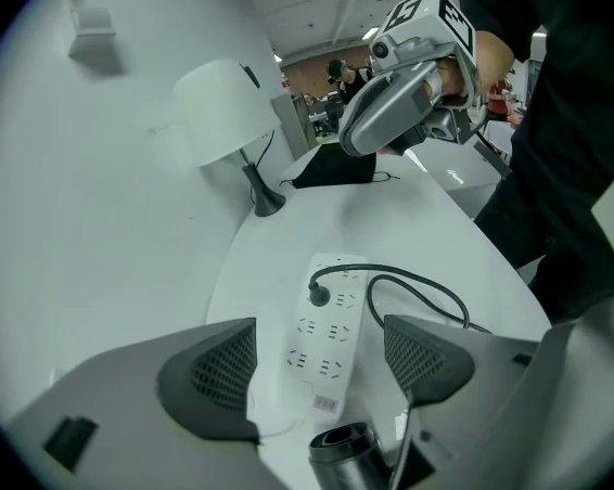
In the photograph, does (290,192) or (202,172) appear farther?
(290,192)

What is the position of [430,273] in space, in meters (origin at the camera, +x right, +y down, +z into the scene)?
(0.183, 0.045, 0.204)

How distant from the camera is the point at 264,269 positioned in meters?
0.319

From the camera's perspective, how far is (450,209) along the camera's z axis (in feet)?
0.825

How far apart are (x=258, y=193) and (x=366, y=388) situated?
1.471 ft

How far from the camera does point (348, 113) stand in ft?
0.426

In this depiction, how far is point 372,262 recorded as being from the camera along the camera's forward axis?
0.823 ft

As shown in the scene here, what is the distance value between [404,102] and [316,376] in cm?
27.5

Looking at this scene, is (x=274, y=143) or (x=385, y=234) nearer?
(x=385, y=234)

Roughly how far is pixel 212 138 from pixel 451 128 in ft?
1.133

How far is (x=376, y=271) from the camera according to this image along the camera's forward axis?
0.777ft

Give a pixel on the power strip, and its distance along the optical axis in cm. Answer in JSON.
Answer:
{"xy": [325, 343], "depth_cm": 17.9}

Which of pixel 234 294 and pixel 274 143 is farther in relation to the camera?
pixel 274 143

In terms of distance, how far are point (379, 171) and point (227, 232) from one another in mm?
441

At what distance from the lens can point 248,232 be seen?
0.415 metres

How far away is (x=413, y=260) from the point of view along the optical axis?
0.741 ft

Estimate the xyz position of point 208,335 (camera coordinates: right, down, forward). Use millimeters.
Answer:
(-40, 37, 58)

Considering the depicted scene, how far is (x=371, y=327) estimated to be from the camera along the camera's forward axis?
0.188m
